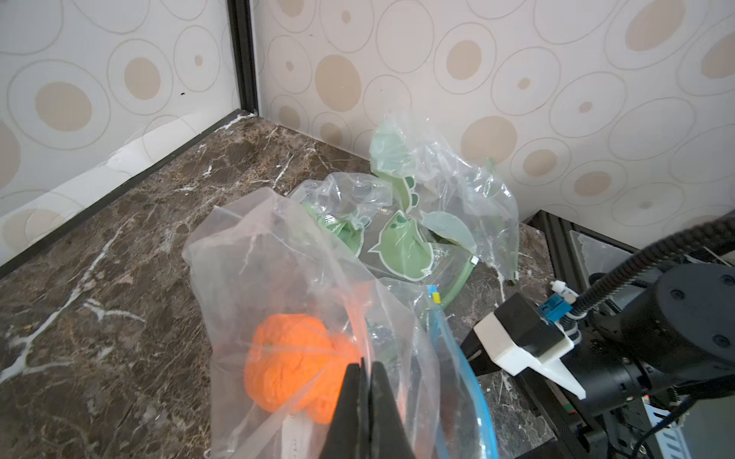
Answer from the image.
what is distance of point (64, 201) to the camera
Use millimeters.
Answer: 358 mm.
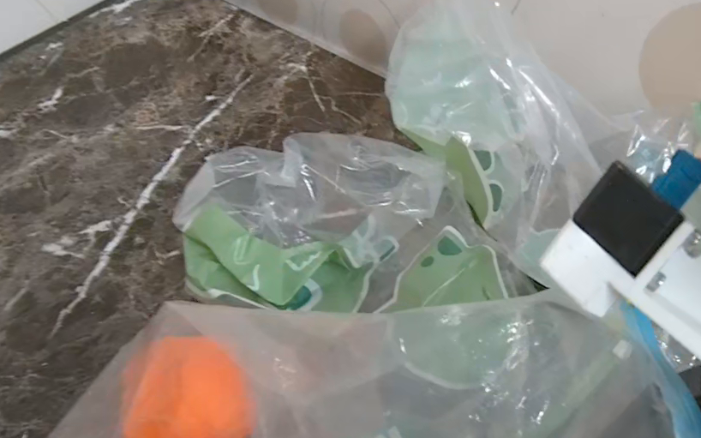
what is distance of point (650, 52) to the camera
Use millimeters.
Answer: 488 mm.
